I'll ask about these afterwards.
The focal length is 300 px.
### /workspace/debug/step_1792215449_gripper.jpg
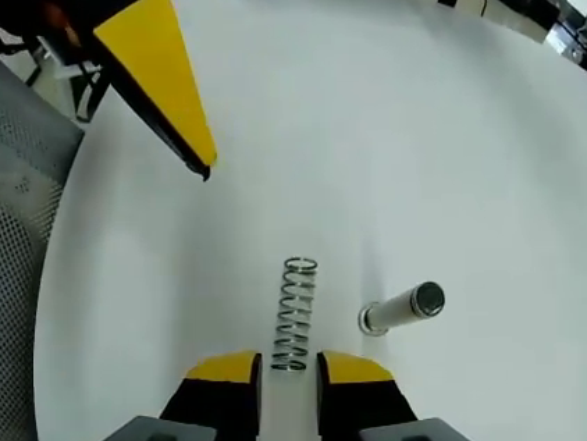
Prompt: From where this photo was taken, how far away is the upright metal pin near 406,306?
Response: 0.083 m, roughly.

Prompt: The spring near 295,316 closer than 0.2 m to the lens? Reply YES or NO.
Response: YES.

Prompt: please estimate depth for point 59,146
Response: Looks like 0.165 m.

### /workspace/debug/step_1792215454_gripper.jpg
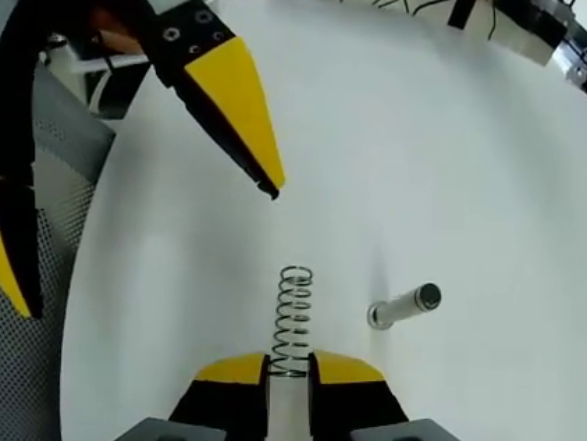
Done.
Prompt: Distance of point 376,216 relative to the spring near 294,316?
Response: Approximately 0.083 m.

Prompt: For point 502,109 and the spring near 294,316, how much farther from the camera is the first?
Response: 0.109 m.

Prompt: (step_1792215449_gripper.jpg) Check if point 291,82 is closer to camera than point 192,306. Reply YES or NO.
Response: NO.

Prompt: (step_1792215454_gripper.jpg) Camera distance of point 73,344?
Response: The depth is 0.134 m.

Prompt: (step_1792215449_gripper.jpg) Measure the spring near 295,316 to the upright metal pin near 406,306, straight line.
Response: They're about 0.060 m apart.

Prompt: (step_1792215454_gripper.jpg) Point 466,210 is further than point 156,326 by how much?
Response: Depth difference is 0.049 m.

